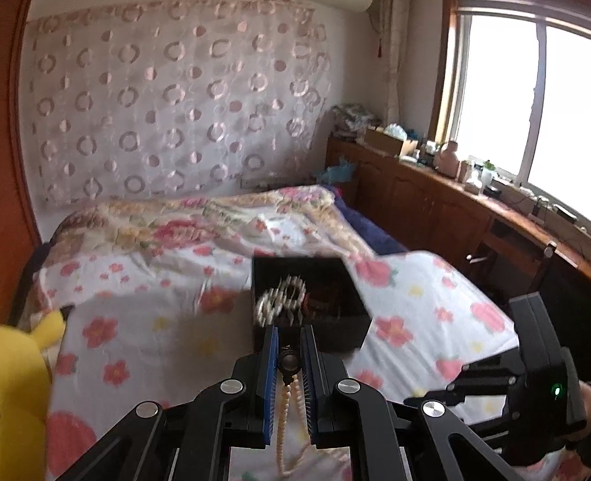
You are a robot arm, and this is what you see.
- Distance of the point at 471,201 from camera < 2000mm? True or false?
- True.
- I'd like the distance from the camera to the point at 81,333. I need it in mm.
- It's 260mm away.
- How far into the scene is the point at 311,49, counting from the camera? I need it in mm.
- 1782mm, roughly.
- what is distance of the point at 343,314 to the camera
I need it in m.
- Approximately 0.340m.
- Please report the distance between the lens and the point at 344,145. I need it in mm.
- Around 2107mm.
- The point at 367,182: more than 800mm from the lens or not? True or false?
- True.
